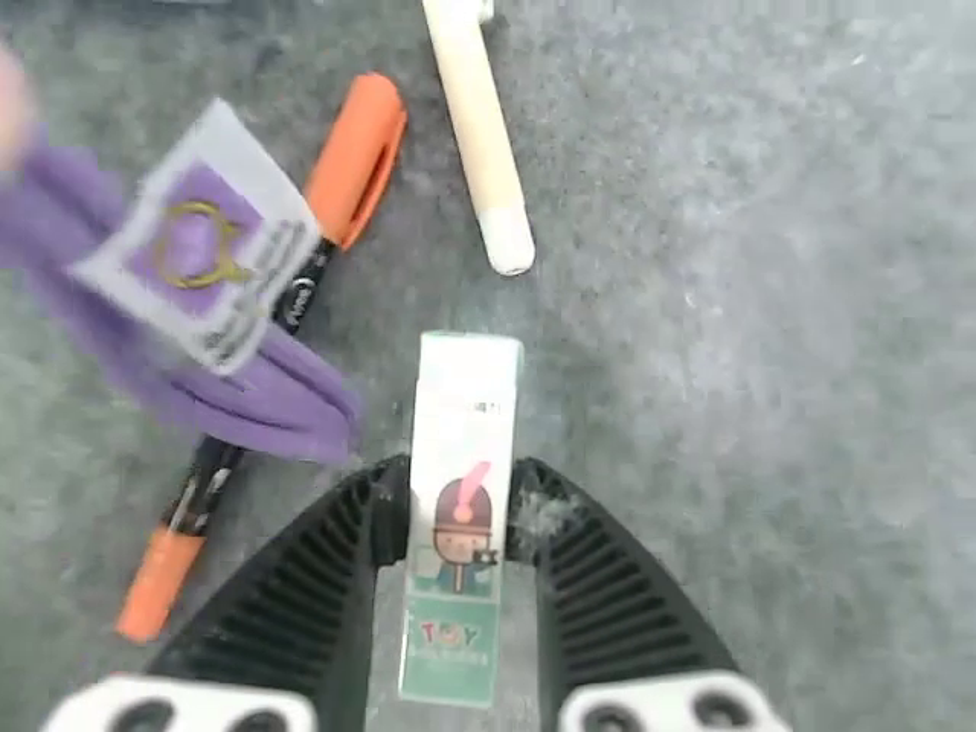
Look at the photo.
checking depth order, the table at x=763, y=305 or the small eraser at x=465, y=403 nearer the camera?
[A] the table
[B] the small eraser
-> B
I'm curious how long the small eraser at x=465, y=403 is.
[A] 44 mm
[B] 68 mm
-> B
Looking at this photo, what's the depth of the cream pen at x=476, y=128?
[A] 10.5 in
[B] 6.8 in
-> B
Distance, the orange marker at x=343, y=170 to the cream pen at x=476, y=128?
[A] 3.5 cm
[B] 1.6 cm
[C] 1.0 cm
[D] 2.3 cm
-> A
